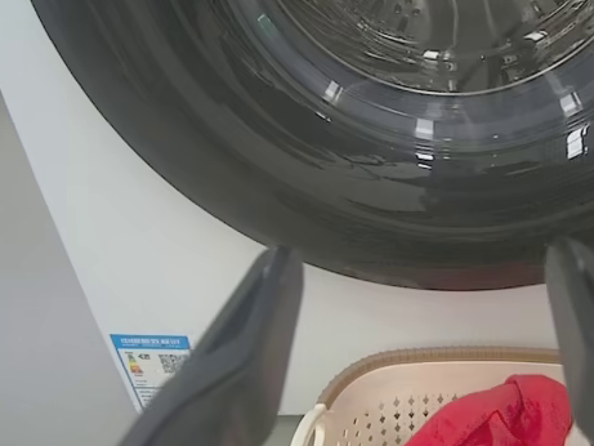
- Point to the almost-shut washing machine door, then give the depth in mm.
= (114, 34), 378mm
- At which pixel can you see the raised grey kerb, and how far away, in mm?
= not visible
